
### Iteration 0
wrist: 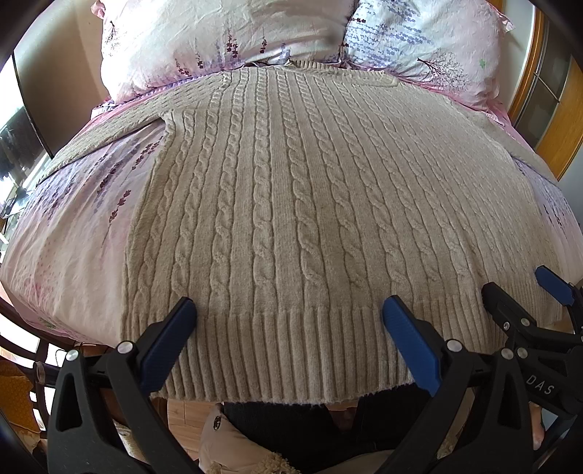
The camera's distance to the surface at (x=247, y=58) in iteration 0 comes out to 31.9 cm.
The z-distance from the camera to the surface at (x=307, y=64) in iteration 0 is 33.6 cm.

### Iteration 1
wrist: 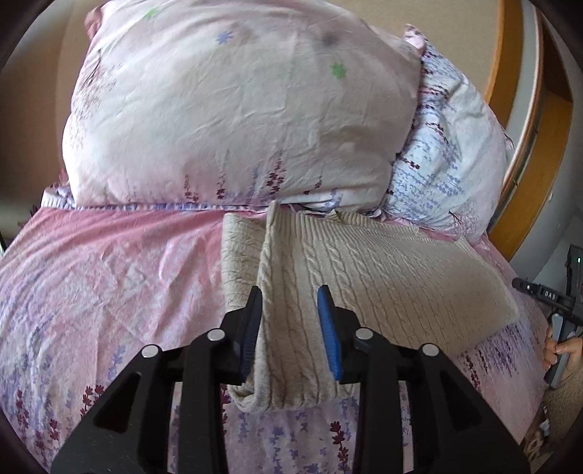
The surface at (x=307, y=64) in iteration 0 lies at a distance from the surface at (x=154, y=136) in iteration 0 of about 31.2 cm.
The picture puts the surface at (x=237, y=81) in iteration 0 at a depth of 28.8 cm.
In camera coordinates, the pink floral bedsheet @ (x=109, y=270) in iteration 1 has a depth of 17.2 cm.
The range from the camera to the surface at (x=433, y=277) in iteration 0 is 12.0 cm.
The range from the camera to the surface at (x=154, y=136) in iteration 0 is 22.6 cm.
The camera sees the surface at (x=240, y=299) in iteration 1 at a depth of 17.9 cm.
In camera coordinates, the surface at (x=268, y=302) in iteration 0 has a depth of 11.3 cm.
